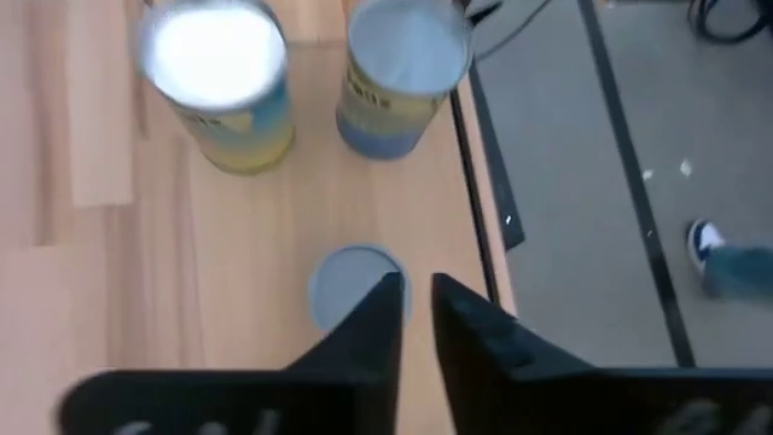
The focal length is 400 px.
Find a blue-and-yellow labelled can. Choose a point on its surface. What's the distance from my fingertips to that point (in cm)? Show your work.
Where the fingertips would meet: pixel (422, 286), depth ~ 10.9 cm
Blue-and-yellow labelled can: pixel (213, 47), depth ~ 18.9 cm
Ahead = object depth - fingertip depth = 18.9 - 10.9 = 8.0 cm
Right of the fingertips ~ -9.3 cm
Down from the fingertips ~ -10.1 cm
Distance = sqrt(ahead**2 + right**2 + down**2) = sqrt(8.0**2 + (-9.3)**2 + (-10.1)**2) = 15.9 cm
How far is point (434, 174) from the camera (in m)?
0.300
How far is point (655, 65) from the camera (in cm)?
155.6
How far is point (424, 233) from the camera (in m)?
0.290
